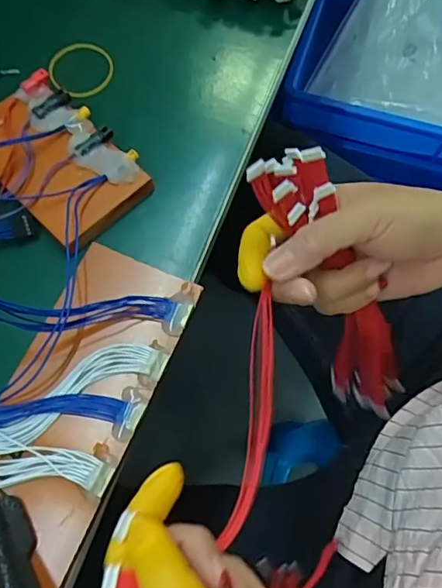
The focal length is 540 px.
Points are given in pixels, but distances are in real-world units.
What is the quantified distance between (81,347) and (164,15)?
283 millimetres

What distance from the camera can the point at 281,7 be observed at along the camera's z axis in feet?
1.34

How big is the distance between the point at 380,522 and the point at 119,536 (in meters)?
0.22

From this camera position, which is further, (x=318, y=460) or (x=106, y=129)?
(x=318, y=460)

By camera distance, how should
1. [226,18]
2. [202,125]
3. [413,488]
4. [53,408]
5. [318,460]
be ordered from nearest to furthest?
1. [53,408]
2. [413,488]
3. [202,125]
4. [226,18]
5. [318,460]

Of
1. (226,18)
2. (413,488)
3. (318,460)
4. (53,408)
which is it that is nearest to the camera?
(53,408)

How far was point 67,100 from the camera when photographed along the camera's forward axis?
0.36m

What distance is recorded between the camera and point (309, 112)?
2.304 ft

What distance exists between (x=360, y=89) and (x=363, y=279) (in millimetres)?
514

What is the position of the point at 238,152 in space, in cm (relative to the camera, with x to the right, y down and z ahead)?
(1.2, -9.8, 36.7)

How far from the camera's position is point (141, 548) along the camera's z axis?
0.750ft

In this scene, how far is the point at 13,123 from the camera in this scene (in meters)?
0.35

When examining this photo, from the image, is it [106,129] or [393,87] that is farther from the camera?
[393,87]

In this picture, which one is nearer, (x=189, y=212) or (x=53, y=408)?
(x=53, y=408)

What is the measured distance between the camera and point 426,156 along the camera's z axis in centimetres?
72.7

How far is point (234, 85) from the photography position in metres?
0.39

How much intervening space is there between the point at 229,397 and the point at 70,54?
58.9cm

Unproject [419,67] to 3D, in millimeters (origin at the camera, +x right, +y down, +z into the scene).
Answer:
(270, -308, 733)

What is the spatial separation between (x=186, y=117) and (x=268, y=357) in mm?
183

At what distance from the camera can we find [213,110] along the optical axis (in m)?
0.38

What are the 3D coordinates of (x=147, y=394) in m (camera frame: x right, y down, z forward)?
(-0.039, 0.053, 0.285)

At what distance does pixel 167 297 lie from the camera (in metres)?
0.31

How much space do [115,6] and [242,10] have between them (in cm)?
11.9
